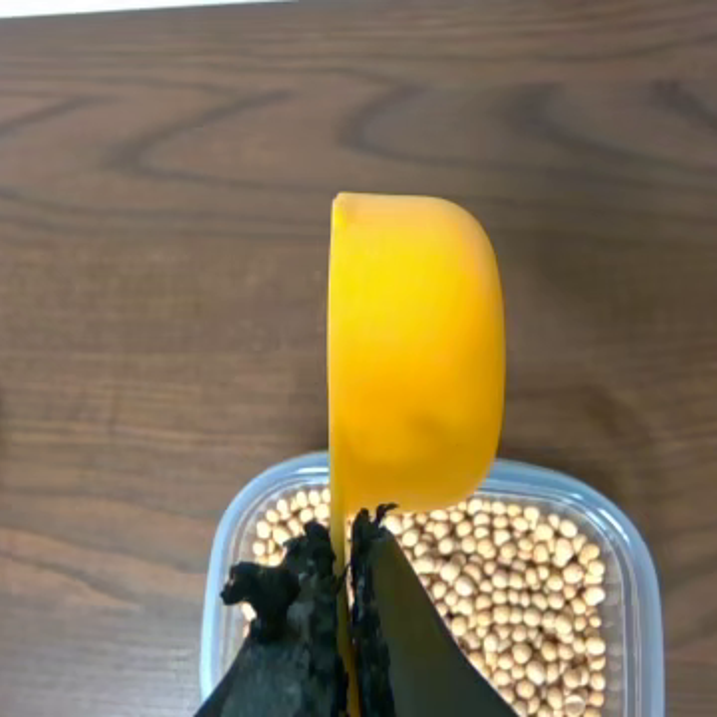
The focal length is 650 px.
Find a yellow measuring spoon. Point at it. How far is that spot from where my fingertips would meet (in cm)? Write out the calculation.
Where the fingertips would meet: at (323, 592), depth ≈ 9.5 cm
Yellow measuring spoon: at (413, 291), depth ≈ 9.7 cm
Forward = object depth − fingertip depth = 9.7 − 9.5 = 0.2 cm
Right of the fingertips ≈ 1.3 cm
Down from the fingertips ≈ -4.4 cm
Straight-line distance = √(forward² + right² + down²) = √(0.2² + 1.3² + (-4.4)²) = 4.6 cm
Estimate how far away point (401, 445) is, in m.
0.094
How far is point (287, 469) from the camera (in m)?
0.247
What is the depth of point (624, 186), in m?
0.330
